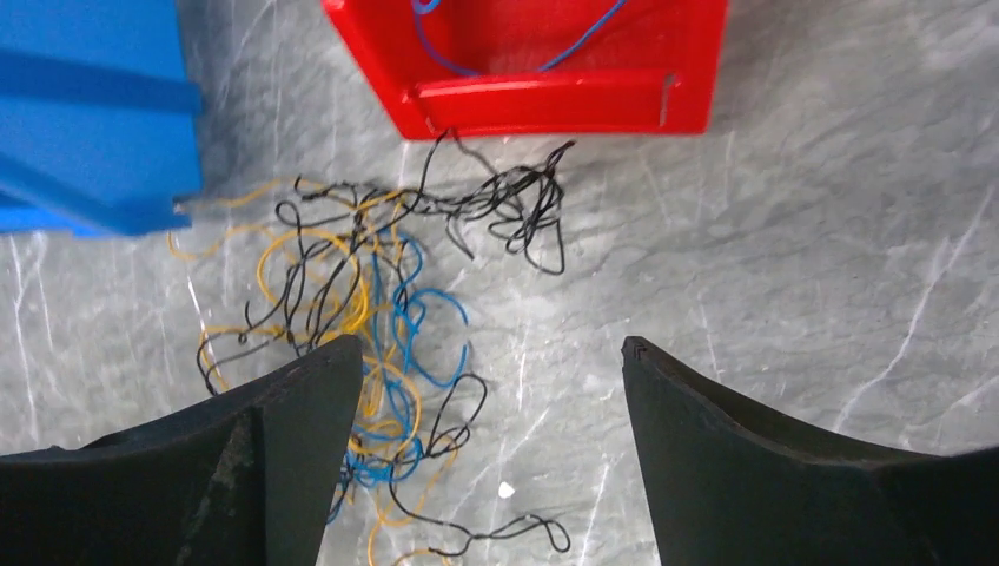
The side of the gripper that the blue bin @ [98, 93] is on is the left.
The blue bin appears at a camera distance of 22.2 centimeters.
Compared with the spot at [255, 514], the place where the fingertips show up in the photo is higher.
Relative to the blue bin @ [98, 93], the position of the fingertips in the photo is lower.
